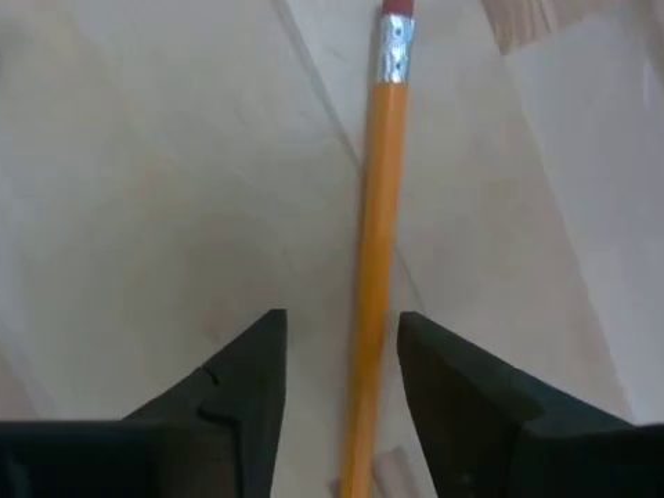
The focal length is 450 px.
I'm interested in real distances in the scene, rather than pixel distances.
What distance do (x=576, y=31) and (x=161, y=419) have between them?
0.416 feet

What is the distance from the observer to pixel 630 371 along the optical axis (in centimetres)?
13.3

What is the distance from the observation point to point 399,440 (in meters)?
0.121

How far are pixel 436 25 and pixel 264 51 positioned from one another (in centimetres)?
4.1

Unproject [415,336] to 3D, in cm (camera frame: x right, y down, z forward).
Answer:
(1.7, 1.8, 9.4)

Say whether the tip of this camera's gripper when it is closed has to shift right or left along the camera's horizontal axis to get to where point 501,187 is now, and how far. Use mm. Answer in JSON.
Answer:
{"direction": "right", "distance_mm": 40}

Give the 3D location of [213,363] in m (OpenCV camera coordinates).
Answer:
(-0.020, 0.019, 0.075)

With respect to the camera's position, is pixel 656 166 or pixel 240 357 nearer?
pixel 240 357

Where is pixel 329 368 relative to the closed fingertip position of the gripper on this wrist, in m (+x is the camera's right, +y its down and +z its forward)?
(-0.004, 0.011, 0.005)

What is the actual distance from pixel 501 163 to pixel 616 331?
60mm

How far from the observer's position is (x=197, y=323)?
0.346 ft

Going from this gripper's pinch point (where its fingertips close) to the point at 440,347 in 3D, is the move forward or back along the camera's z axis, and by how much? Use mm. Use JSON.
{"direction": "back", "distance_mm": 24}

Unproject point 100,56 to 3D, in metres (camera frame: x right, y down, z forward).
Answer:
(-0.050, -0.042, 0.093)

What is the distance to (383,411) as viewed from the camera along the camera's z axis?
0.390ft

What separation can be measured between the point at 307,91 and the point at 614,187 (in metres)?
0.085

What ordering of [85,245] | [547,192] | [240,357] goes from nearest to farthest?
[240,357] < [85,245] < [547,192]

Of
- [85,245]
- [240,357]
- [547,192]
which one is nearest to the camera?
[240,357]

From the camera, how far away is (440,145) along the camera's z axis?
112 millimetres

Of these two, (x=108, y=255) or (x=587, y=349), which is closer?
(x=108, y=255)

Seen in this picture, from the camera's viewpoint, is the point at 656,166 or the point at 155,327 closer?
the point at 155,327

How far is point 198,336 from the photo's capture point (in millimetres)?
106

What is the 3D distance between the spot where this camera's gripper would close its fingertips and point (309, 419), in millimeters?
27

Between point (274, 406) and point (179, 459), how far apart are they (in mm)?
49

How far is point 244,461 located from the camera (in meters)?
0.061

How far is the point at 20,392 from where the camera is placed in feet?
0.325

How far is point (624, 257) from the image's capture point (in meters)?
0.127

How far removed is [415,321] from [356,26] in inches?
2.70
